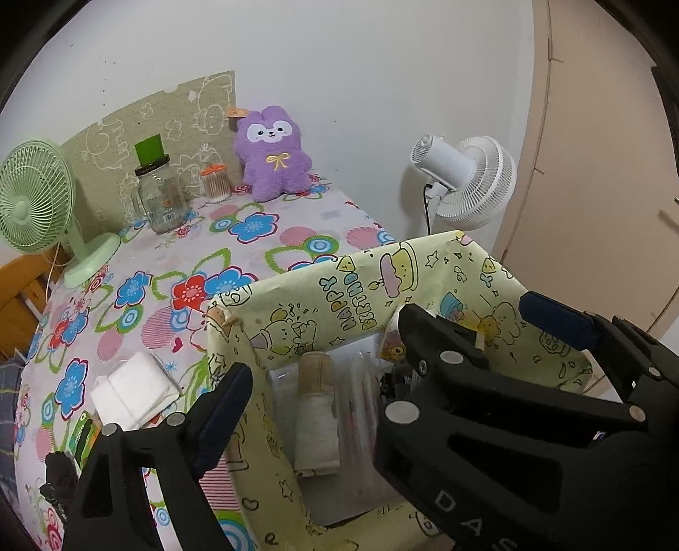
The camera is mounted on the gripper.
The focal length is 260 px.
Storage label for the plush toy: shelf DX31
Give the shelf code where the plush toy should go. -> Shelf DX31
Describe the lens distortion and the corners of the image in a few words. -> Wide-angle distortion with dark corners
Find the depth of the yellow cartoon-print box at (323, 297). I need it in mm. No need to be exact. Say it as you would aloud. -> One hundred sixty-nine millimetres
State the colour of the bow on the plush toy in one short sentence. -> The bow on the plush toy is yellow.
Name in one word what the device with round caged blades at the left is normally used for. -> Cooling
